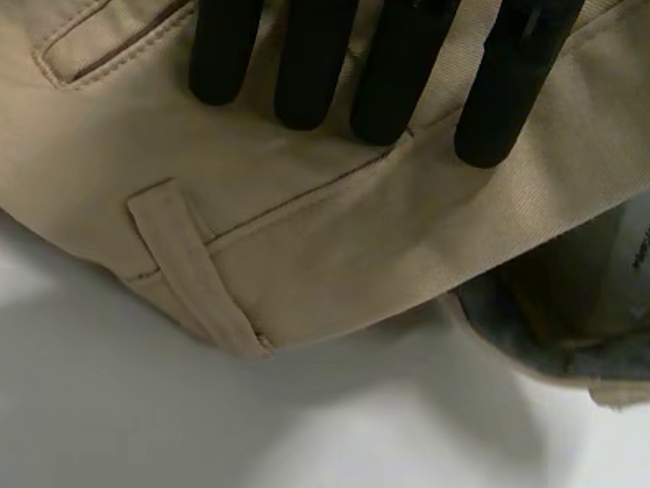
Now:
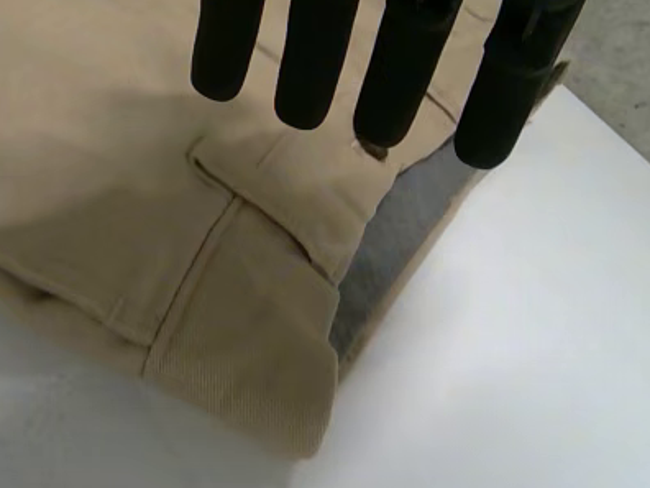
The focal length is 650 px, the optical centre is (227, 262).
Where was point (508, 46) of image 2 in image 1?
on the gripper
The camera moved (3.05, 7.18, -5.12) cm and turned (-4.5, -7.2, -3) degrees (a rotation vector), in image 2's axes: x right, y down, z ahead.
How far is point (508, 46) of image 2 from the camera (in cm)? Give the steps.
Match in image 1: it moves with the camera, so can't triangulate
Depth ≈ 12.5 cm
